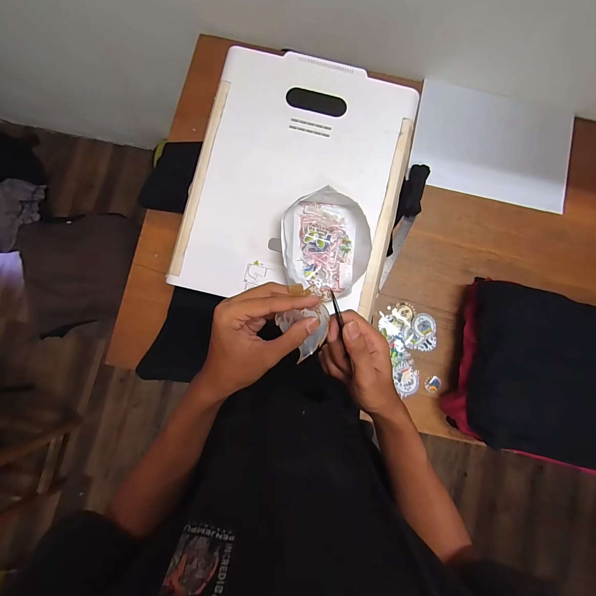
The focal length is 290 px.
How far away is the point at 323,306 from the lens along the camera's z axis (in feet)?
0.991

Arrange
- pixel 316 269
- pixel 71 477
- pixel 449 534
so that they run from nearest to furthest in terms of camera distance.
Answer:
pixel 449 534 → pixel 316 269 → pixel 71 477

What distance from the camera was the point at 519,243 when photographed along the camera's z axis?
0.757m

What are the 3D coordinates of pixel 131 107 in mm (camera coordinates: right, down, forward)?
(-870, -996, 1533)

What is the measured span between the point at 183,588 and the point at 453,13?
1.263m

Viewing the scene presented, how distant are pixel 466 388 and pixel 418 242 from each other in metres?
0.361

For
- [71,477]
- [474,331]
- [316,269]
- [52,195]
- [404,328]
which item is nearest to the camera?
[316,269]

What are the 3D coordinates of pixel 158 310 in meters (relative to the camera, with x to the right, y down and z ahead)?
(-0.333, 0.029, 0.702)

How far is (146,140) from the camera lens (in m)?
1.624

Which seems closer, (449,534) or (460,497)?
(449,534)

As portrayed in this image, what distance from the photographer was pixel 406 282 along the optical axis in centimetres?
72.9

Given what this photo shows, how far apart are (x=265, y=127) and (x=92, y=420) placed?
1557 millimetres

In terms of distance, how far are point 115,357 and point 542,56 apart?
128.3 centimetres

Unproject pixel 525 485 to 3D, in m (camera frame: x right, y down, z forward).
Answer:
(1.139, 0.936, 1.465)

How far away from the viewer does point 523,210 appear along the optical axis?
0.748 m

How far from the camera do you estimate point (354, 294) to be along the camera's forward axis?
1.830ft

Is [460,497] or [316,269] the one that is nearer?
[316,269]

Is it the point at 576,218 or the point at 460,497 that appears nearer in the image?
the point at 576,218

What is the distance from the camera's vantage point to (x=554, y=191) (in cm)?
77.8

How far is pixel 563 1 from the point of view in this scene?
0.679m

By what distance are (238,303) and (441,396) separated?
628 mm

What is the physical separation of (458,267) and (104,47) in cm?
185.5

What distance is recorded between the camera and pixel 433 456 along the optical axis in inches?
55.68
